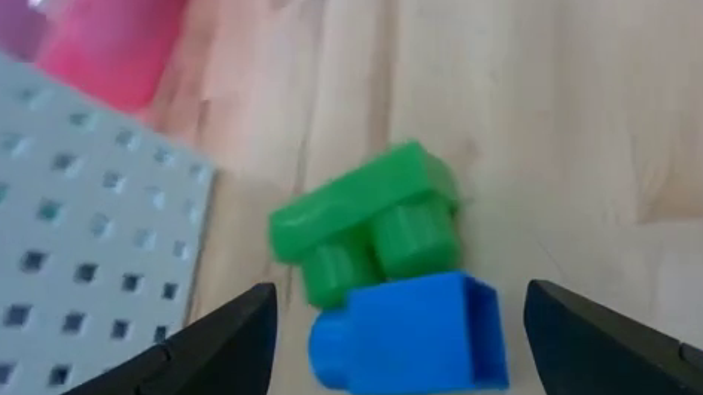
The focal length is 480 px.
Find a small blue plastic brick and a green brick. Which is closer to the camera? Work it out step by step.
Small blue plastic brick: pixel (411, 334), depth ≈ 13.6 cm
Green brick: pixel (364, 221), depth ≈ 15.8 cm
Depths: 13.6 < 15.8
Closer: small blue plastic brick
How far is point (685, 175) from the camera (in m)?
0.139
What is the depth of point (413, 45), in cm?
21.2
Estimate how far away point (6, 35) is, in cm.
38.4
